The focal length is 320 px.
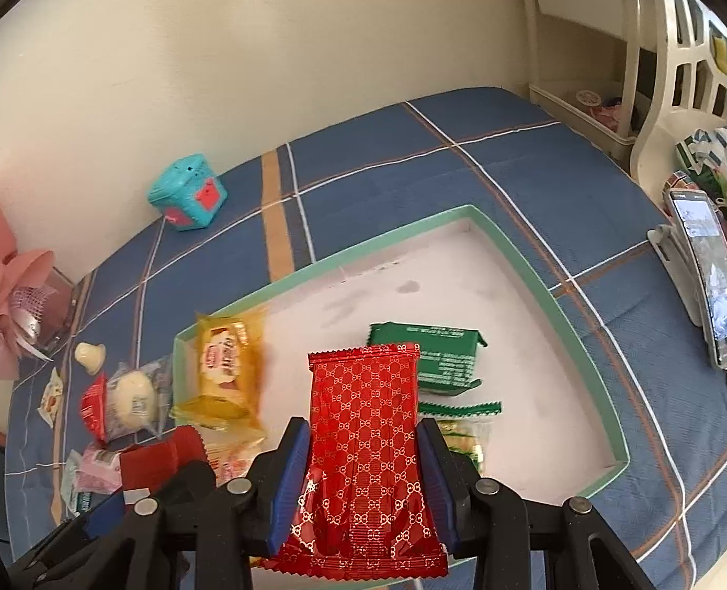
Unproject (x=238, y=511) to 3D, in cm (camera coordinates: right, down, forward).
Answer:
(-3.1, 5.1, 6.1)

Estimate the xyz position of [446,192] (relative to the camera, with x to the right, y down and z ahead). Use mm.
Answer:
(84, -107, 310)

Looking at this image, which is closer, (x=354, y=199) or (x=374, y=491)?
(x=374, y=491)

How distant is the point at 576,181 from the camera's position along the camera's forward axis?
287mm

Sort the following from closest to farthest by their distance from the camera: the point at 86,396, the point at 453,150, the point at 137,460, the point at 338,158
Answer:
the point at 137,460 < the point at 86,396 < the point at 453,150 < the point at 338,158

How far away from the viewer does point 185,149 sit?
413 mm

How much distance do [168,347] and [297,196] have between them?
0.732 ft

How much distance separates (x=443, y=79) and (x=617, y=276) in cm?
41.8

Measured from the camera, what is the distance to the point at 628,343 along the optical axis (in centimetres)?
18.6

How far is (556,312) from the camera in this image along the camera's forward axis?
0.627ft

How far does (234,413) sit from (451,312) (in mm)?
176

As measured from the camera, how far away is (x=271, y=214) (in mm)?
357

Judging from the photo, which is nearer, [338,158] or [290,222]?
[290,222]

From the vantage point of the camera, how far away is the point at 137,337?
0.318m

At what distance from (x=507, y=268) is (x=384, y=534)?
21.2 centimetres

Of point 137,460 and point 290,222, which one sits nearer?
point 137,460

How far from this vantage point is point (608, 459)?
0.142 meters

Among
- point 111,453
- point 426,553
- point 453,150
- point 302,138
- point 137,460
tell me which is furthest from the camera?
point 302,138

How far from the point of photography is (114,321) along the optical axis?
1.156 ft

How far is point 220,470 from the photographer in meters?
0.171

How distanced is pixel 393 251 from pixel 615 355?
0.655 feet

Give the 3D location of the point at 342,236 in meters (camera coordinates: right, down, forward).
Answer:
(-0.020, -0.056, 0.309)

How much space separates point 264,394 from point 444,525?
199 mm
